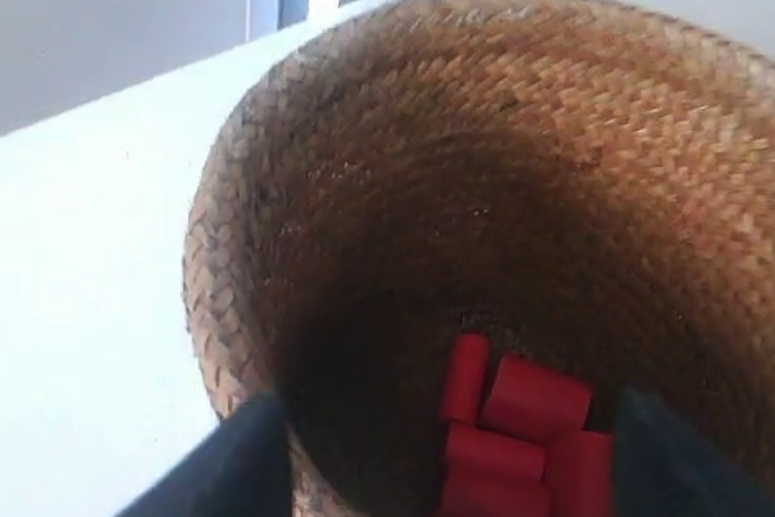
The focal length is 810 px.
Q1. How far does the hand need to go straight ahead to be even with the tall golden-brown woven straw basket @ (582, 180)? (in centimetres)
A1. 28.8 centimetres

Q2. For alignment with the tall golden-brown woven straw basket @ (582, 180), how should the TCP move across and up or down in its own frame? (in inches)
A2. right: 2.7 inches, down: 1.8 inches

